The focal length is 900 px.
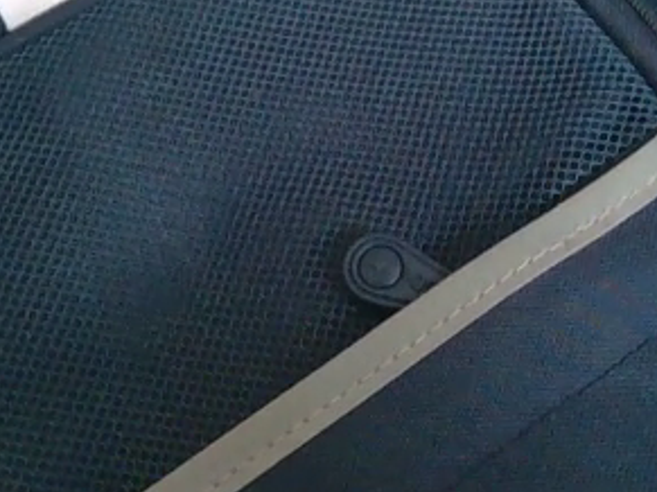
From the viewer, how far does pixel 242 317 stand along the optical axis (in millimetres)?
171

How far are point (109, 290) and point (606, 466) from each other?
0.315 ft

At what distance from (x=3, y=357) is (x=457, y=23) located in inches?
4.44

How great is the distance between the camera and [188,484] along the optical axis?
15.9cm

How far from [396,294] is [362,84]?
4.6 cm

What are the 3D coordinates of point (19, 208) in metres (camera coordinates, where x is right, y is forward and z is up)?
(-0.061, 0.176, 0.007)

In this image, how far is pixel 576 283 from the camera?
16.4 cm

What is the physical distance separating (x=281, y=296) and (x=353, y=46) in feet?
0.184

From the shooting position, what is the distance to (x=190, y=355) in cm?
17.0

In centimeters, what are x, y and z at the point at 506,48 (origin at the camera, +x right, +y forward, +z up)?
(3.8, 18.4, 4.2)

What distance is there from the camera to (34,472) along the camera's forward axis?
16.1 centimetres

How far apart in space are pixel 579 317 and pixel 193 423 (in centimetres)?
7.2

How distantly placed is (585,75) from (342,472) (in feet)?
0.300

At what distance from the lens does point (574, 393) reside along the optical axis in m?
0.160

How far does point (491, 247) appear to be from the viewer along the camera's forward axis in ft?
0.560

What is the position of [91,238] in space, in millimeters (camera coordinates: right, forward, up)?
(-46, 175, 2)

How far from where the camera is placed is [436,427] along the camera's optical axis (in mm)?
159

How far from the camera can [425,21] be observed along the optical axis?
189 mm
